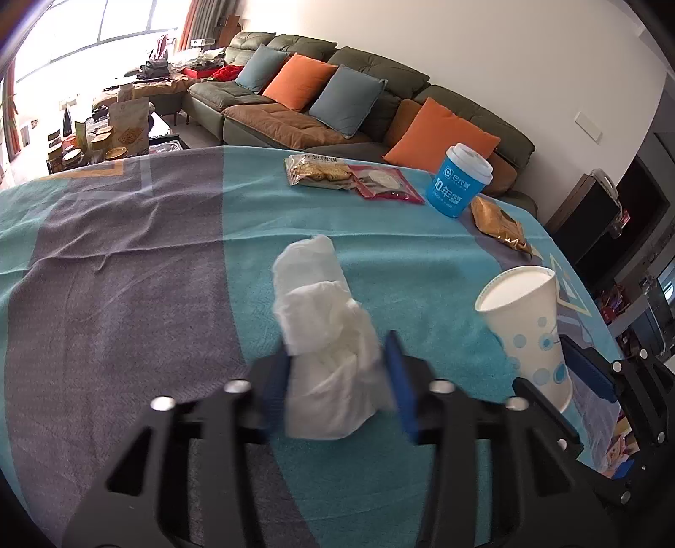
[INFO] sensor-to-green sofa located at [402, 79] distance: 115.2 cm
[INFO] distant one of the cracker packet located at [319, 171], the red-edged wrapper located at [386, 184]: The red-edged wrapper
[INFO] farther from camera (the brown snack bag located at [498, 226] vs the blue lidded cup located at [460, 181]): The brown snack bag
